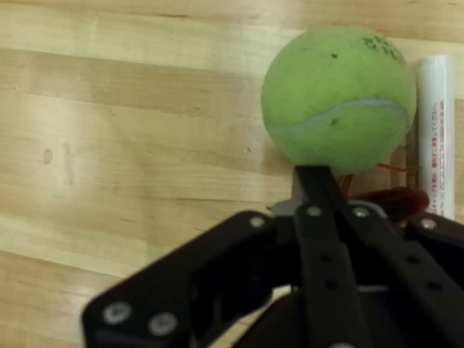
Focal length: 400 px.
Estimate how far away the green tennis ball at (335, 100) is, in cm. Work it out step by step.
Actual size ~ 5.7 cm
Endpoints: (261, 100), (415, 100)
Size in pixels = 415 - 261 = 154 px
Depth = focal length * actual size / size in pixels = 400 * 5.7 / 154 = 14.8 cm
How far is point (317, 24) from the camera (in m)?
0.204
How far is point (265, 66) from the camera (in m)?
0.212
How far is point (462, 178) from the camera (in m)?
0.200
